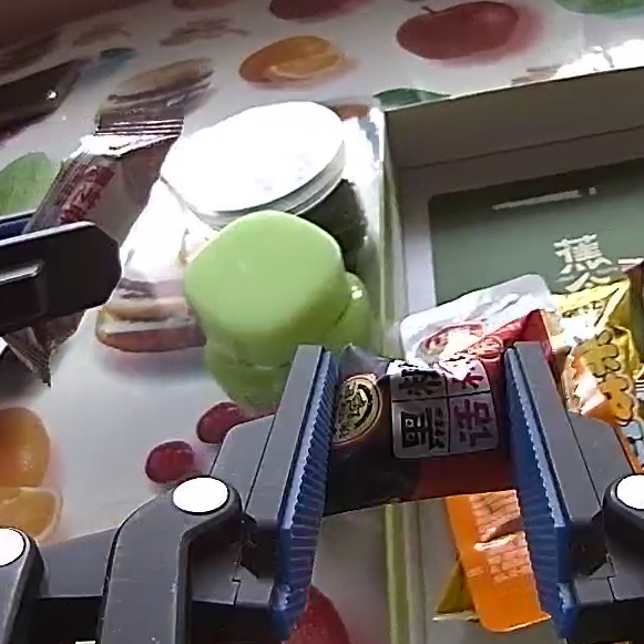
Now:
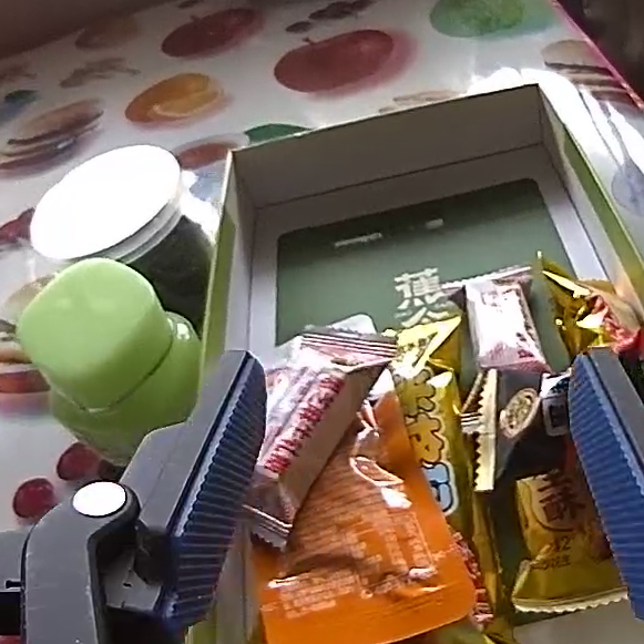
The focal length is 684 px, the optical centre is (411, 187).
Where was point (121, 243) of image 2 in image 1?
[282, 198]
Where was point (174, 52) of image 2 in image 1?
[284, 15]
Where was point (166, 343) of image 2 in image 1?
[345, 299]
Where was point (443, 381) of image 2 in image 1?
[623, 343]
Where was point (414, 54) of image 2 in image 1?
[540, 28]
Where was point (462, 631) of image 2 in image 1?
out of view
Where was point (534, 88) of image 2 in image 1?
out of view
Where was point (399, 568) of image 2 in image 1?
hidden
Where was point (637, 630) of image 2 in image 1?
out of view
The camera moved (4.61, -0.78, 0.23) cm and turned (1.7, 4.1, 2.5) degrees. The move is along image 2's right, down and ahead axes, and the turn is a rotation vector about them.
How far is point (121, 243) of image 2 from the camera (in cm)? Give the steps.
In image 1: (282, 198)
Lens distortion: too large to triangulate
Depth by eye ≈ 23.8 cm
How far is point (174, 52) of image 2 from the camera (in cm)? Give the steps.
In image 1: (284, 15)
Lens distortion: too large to triangulate
Depth by eye ≈ 52.7 cm
